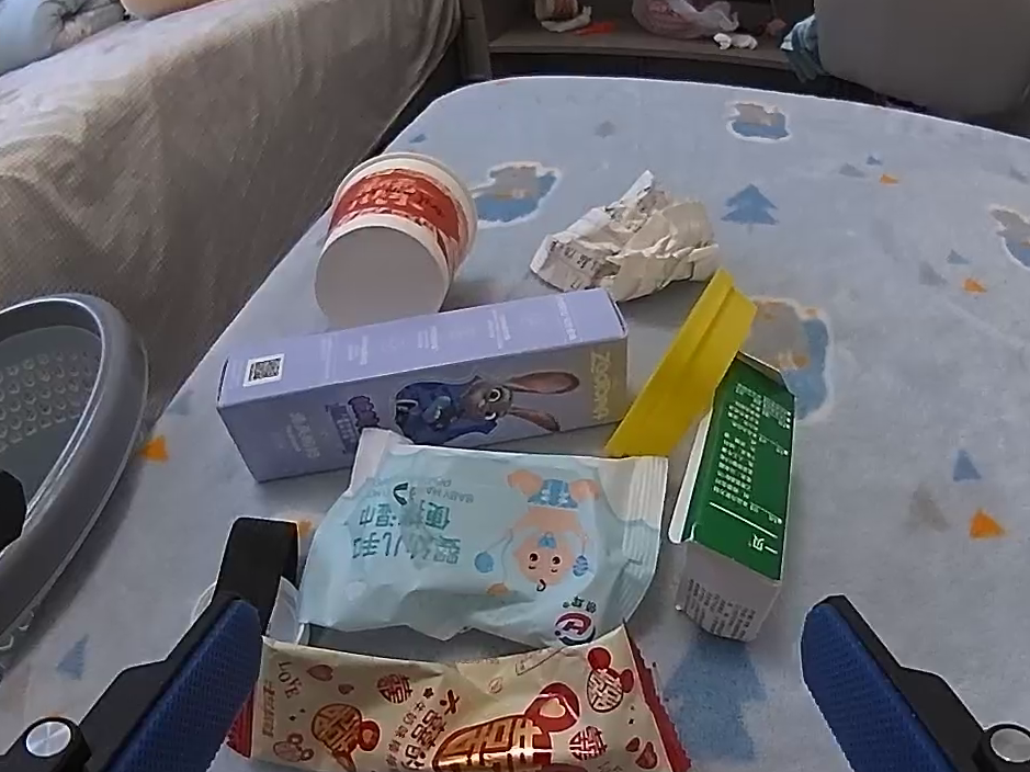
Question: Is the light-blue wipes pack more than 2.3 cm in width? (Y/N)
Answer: Y.

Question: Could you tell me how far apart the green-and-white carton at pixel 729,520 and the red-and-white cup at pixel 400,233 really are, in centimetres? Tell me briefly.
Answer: About 15.7 cm apart.

